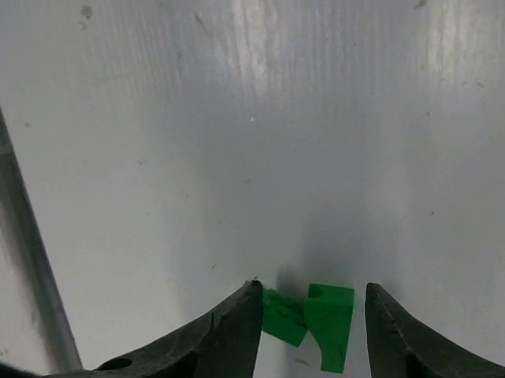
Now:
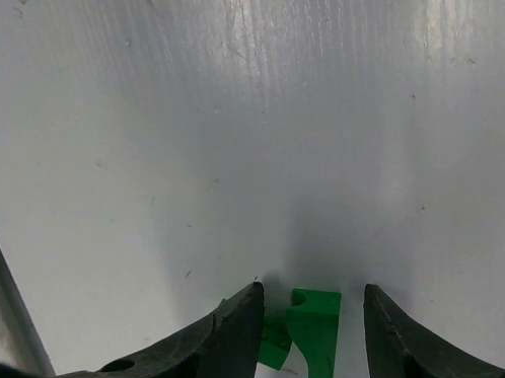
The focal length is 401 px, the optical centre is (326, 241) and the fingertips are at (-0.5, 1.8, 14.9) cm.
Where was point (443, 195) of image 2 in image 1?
[451, 202]
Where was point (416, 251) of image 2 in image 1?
[423, 253]
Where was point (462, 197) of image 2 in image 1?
[468, 205]
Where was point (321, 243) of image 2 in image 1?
[337, 242]
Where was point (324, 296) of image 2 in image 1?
[338, 291]
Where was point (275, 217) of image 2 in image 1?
[295, 216]
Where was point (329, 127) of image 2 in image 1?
[351, 137]
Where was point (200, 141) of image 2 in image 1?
[235, 145]
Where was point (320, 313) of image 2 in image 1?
[336, 304]
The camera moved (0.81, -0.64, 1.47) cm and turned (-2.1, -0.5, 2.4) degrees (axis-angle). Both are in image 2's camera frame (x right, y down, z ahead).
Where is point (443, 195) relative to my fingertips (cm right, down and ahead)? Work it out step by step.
Same point in image 1: (451, 202)
Lens distortion: small
Without the rotation = (451, 202) rotated by (2.1, 0.5, -2.4) degrees = (453, 182)
Parallax in y = 182 − 195 = -13 px
Pixels from centre = 182 − 241 = -59 px
Depth = (focal length × move down − pixels from centre × move ahead) / parallax = (401 × (-0.64) − (-59) × 1.47) / (-13) = (-256.64 − (-86.73)) / (-13) = -169.91 / (-13) = 13.1 cm
Right of the camera = (x − centre x) × depth / focal length = (443 − 326) × 13.1 / 401 = 3.8 cm
Down from the camera = (y − centre y) × depth / focal length = (195 − 241) × 13.1 / 401 = -1.5 cm
From the fingertips = (right, down, depth) − fingertips = (3.8, -1.5, 13.1) − (-0.5, 1.8, 14.9) = (4.3, -3.3, -1.8) cm
Between the fingers? no
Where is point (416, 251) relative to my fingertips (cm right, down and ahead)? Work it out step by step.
Same point in image 1: (423, 253)
Lens distortion: small
Without the rotation = (423, 253) rotated by (2.1, 0.5, -2.4) degrees = (427, 234)
Parallax in y = 234 − 251 = -17 px
Pixels from centre = 234 − 241 = -7 px
Depth = (focal length × move down − pixels from centre × move ahead) / parallax = (401 × (-0.64) − (-7) × 1.47) / (-17) = (-256.64 − (-10.29)) / (-17) = -246.35 / (-17) = 14.5 cm
Right of the camera = (x − centre x) × depth / focal length = (416 − 326) × 14.5 / 401 = 3.3 cm
Down from the camera = (y − centre y) × depth / focal length = (251 − 241) × 14.5 / 401 = 0.4 cm
From the fingertips = (right, down, depth) − fingertips = (3.3, 0.4, 14.5) − (-0.5, 1.8, 14.9) = (3.8, -1.4, -0.4) cm
Between the fingers? maybe
